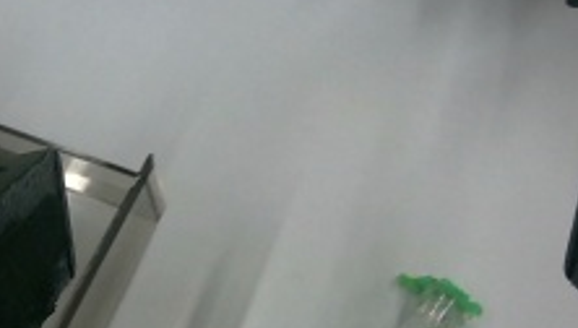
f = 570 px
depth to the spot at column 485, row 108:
0.237 meters.
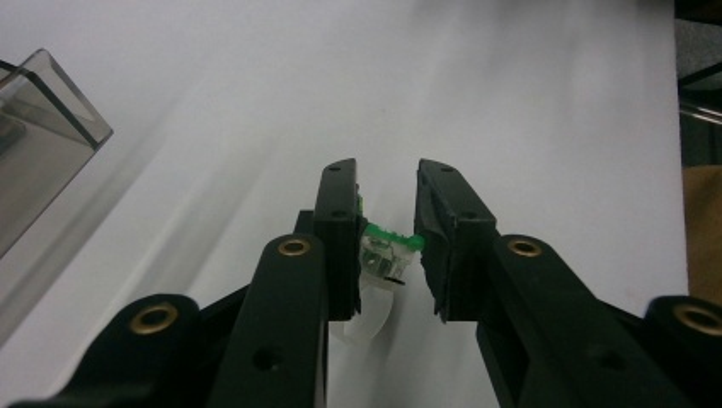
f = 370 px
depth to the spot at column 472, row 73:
0.171 meters.
